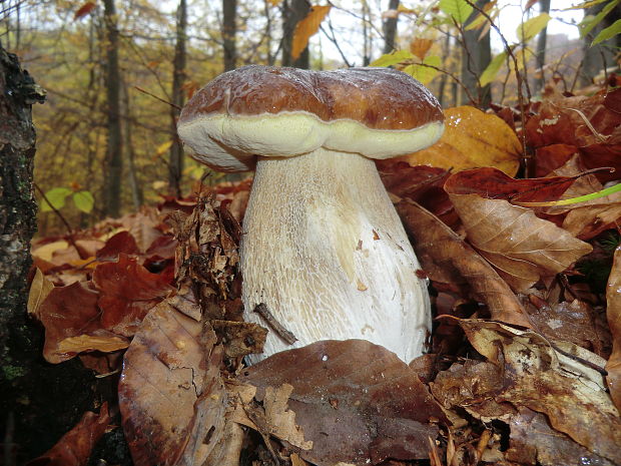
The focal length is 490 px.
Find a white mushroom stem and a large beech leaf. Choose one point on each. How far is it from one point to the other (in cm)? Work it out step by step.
White mushroom stem: at (332, 255), depth ≈ 21.3 cm
Large beech leaf: at (516, 239), depth ≈ 20.1 cm
Gap in the image plane ≈ 7.6 cm
Depth gap = 21.3 - 20.1 = 1.2 cm
Straight-line distance = √(gap in the image plane² + depth gap²) = √(7.6² + 1.2²) = 7.7 cm
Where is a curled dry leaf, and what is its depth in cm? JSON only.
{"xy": [552, 384], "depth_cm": 17.2}
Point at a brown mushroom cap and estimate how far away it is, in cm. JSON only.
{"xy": [316, 111], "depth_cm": 18.6}
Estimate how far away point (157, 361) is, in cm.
19.0
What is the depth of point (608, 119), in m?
0.247
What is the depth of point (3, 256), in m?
0.179
